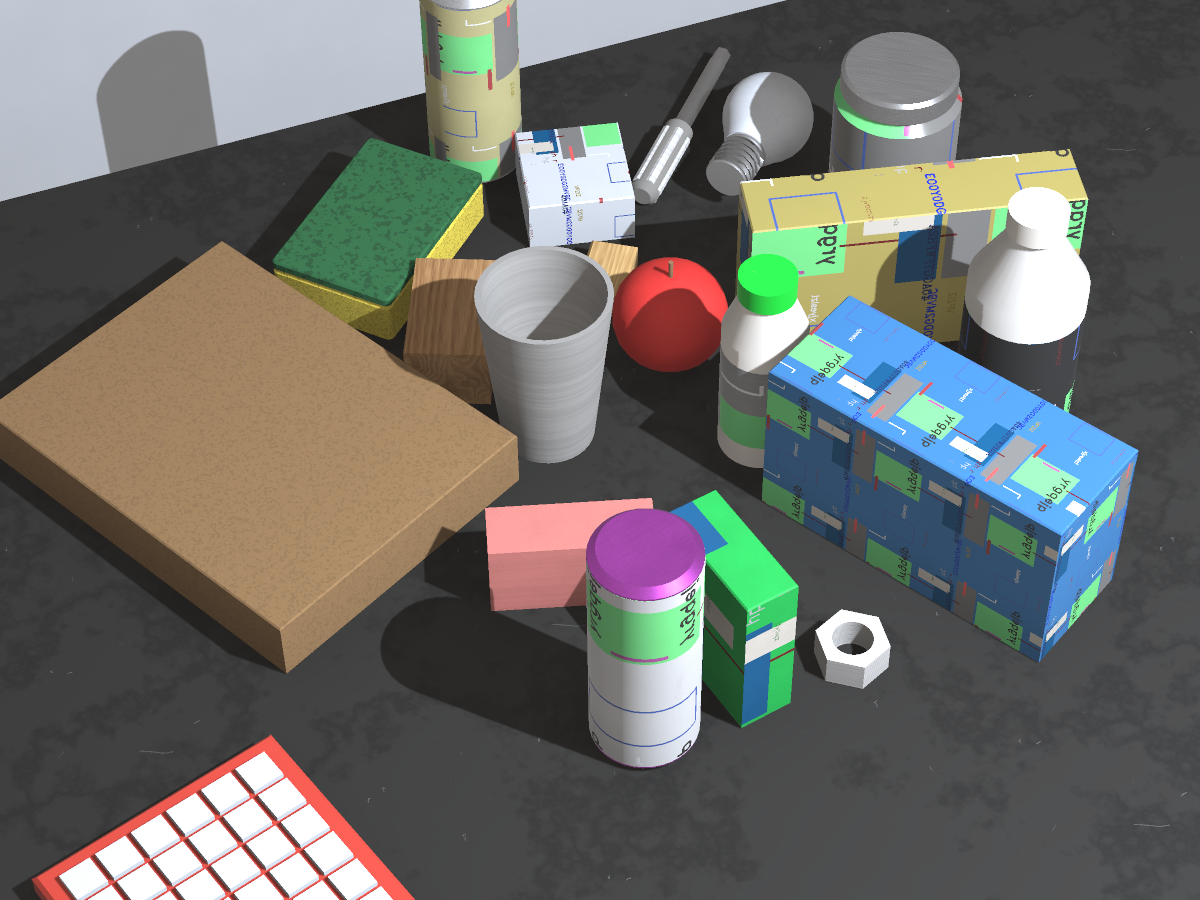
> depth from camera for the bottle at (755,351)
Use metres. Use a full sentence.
The range from the camera to the bottle at (755,351) is 1.39m.
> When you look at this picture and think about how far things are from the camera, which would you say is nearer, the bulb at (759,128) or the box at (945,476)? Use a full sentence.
Between the bulb at (759,128) and the box at (945,476), the one more in the foreground is the box.
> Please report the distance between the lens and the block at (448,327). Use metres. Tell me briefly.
The block at (448,327) is at a depth of 1.47m.
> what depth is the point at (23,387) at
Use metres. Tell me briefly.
The camera depth at the point at (23,387) is 1.44m.
